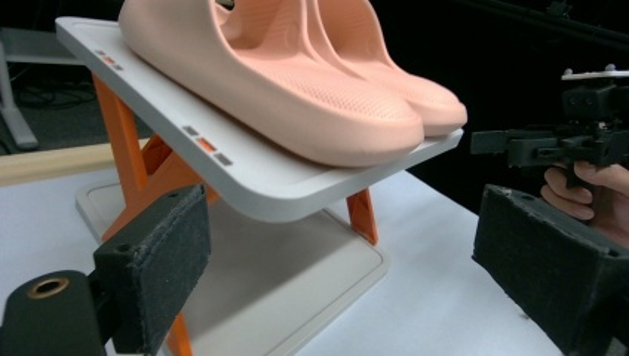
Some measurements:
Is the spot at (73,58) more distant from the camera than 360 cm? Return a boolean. false
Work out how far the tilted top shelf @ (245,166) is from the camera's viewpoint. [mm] 137 mm
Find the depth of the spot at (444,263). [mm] 412 mm
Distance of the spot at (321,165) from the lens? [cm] 16.0 cm
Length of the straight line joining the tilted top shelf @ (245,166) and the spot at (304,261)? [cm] 21.4 cm
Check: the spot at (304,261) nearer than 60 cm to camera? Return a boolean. true
